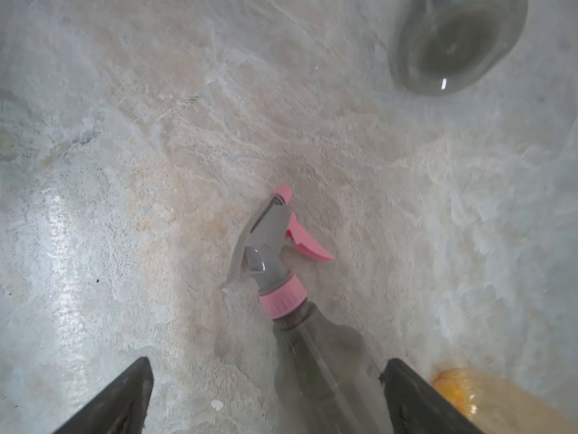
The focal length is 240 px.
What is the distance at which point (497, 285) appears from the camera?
312mm

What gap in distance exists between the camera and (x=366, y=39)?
26.4 cm

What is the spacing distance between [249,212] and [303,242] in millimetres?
49

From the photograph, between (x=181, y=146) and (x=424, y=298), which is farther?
(x=424, y=298)

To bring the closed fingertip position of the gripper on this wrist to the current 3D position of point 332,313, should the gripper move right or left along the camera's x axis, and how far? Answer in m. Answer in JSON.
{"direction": "right", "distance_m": 0.046}

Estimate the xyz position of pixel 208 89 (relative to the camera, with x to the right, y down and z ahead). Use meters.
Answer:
(-0.064, -0.093, 0.191)

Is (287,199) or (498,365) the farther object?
(498,365)

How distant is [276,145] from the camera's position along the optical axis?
8.27 inches

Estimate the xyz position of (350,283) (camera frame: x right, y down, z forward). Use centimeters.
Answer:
(5.5, 5.7, 22.6)

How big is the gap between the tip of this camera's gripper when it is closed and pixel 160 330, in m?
0.11

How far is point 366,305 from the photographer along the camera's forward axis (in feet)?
0.76

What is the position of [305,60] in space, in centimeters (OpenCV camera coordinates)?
(1.3, -13.2, 23.1)

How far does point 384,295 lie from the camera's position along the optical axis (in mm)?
240

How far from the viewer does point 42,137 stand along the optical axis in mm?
143

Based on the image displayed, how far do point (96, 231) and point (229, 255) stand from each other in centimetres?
9.0

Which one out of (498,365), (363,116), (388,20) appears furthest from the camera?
(498,365)

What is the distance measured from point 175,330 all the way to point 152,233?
2.59 inches

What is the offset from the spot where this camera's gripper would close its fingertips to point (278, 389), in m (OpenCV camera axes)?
(-0.001, 0.073, 0.095)

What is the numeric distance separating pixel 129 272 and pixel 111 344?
0.144 feet

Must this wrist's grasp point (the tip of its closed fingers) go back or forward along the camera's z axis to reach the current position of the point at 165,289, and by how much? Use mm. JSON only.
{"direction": "forward", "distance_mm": 70}

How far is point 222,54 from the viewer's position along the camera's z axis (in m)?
0.20

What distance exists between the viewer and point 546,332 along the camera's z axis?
34.3 centimetres

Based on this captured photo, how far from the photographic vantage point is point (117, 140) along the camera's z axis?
161 mm

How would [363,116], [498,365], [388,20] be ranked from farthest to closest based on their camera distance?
[498,365]
[388,20]
[363,116]

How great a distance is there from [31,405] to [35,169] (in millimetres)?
133

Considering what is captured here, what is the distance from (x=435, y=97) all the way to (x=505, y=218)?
0.551ft

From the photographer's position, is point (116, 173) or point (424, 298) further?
point (424, 298)
